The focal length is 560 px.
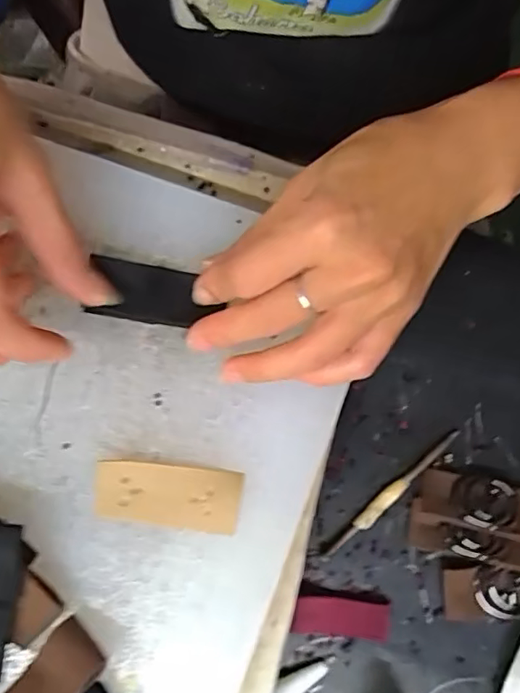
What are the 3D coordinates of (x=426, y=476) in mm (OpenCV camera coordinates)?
(86, 67, 289)

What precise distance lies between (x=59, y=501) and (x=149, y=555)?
4.7 centimetres

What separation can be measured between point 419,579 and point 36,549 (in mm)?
187

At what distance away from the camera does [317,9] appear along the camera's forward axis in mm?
271

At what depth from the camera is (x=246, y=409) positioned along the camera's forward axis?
253mm

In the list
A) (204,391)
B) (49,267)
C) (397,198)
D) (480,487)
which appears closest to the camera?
(397,198)

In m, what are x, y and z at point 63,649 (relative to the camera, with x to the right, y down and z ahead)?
(-0.081, 0.125, 0.229)

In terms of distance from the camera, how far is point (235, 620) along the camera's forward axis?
9.38 inches

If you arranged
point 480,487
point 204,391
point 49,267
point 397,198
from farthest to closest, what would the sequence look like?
point 480,487 → point 204,391 → point 49,267 → point 397,198

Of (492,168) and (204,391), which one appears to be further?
(204,391)

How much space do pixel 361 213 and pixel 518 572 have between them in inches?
7.75

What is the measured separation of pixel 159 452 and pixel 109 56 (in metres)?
0.340

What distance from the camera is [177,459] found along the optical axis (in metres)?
0.250

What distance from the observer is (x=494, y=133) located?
0.224m

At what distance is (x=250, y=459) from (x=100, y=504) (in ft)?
0.228

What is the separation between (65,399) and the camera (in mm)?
256

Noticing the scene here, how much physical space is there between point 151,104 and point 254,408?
0.828 feet

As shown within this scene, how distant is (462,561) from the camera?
27.9 cm

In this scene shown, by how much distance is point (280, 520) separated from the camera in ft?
0.800

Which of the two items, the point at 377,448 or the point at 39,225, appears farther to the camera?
the point at 377,448

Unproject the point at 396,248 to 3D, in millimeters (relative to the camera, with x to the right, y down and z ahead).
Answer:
(49, -35, 204)

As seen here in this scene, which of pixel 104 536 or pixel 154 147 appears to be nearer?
pixel 104 536

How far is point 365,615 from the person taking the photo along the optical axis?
0.278 m
